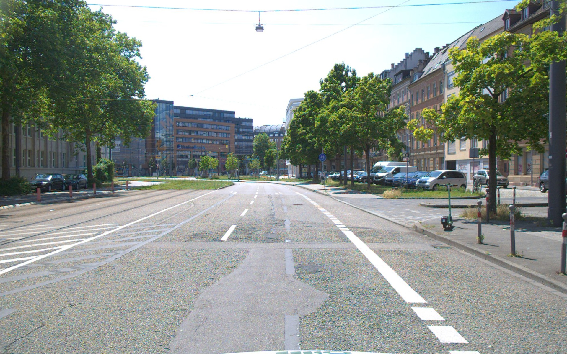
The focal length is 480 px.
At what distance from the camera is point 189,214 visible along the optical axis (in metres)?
16.9

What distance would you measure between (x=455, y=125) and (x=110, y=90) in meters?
32.0

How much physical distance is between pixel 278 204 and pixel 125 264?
14.2 meters

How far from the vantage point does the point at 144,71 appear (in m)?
54.9

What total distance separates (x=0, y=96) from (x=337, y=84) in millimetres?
27014

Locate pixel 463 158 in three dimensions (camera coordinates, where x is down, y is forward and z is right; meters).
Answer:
(-1.86, 58.62, 21.60)

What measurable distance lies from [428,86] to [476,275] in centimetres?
6659

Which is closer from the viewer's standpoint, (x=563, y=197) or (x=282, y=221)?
(x=563, y=197)

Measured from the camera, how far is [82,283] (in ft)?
21.1

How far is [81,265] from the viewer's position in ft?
24.8

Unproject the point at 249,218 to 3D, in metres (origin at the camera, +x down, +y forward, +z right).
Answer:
(1.37, 15.55, -1.27)

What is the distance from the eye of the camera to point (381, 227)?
44.6 feet

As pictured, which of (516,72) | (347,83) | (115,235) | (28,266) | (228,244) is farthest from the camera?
(347,83)

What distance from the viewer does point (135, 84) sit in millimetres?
50068

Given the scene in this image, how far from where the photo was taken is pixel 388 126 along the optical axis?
120ft

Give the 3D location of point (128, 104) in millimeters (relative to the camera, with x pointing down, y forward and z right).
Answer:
(-7423, 53309, -17846)

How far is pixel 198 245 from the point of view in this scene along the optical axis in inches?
392

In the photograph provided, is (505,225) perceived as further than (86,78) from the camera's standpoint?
No

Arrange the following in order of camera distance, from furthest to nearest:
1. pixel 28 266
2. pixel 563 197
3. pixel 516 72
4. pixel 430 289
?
pixel 516 72, pixel 563 197, pixel 28 266, pixel 430 289

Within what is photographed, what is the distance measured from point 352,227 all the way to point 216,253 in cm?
546

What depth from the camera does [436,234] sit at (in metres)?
12.1

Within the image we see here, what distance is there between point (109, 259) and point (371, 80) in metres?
31.0

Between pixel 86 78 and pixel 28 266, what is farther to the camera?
pixel 86 78
